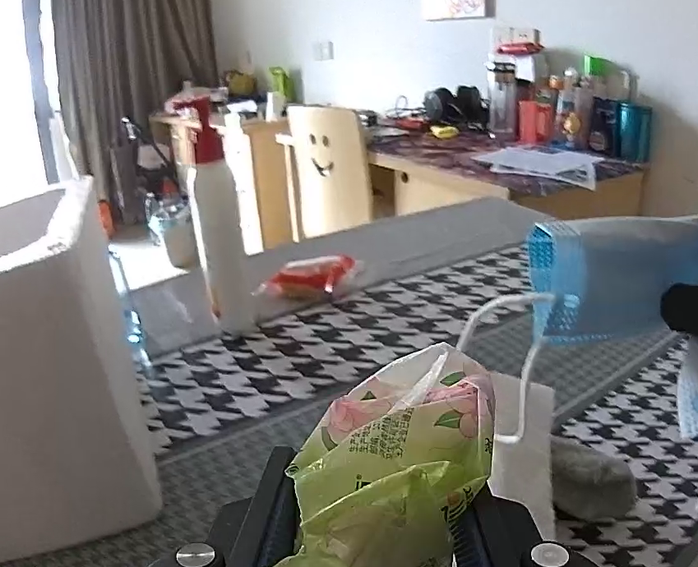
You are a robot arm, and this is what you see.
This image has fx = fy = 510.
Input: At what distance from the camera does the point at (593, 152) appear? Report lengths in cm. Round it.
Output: 114 cm.
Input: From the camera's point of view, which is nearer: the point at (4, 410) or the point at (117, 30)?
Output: The point at (4, 410).
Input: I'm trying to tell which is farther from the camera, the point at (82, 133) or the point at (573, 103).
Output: The point at (82, 133).
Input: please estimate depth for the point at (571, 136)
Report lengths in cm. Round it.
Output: 115 cm.
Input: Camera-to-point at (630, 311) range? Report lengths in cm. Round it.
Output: 16 cm.
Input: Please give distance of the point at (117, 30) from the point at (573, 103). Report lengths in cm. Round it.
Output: 322 cm.
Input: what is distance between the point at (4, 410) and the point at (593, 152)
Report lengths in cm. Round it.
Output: 128 cm.
